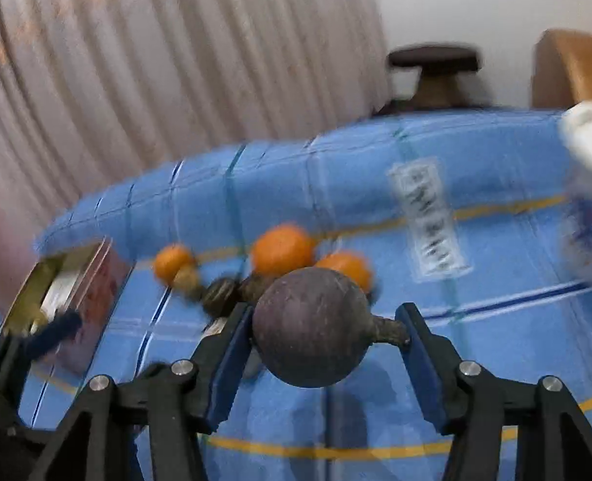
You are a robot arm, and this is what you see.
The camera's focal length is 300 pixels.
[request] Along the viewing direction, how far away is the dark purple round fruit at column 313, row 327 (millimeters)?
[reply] approximately 94 millimeters
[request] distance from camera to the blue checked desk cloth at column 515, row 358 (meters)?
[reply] approximately 0.124 meters
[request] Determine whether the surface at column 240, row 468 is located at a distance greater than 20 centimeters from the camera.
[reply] no
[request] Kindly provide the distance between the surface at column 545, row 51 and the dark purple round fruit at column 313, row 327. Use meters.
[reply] approximately 1.546 meters
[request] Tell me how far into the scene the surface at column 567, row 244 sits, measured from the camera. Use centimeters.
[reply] approximately 13.6 centimeters
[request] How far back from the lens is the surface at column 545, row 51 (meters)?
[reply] approximately 0.770 meters
